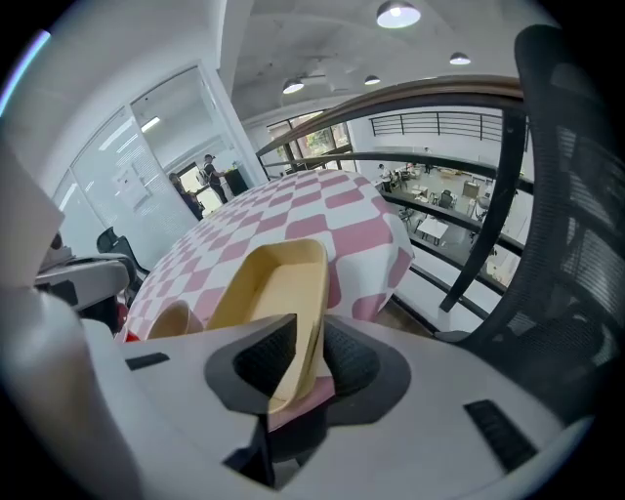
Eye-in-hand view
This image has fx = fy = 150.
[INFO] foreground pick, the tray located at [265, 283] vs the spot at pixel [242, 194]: The tray located at [265, 283]
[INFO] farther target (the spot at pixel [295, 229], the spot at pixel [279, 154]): The spot at pixel [279, 154]
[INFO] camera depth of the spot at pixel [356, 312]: 13.9 cm
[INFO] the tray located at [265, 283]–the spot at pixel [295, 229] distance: 14.8 cm
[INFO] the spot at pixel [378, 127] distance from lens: 518.5 cm
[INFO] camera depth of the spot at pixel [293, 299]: 15.1 cm
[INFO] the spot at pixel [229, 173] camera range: 258.9 cm
